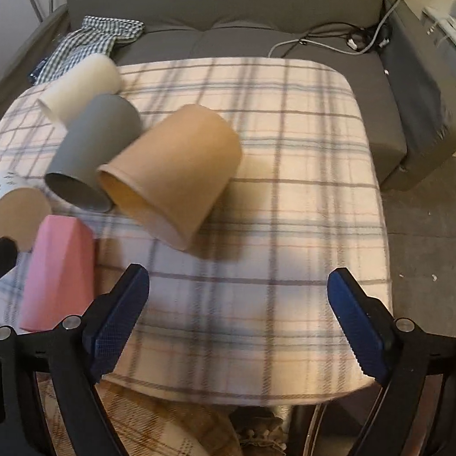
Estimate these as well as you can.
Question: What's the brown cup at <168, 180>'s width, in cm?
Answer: 7.2

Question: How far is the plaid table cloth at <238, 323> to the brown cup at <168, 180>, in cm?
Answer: 11.7

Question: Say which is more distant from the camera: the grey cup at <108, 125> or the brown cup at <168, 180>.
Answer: grey cup

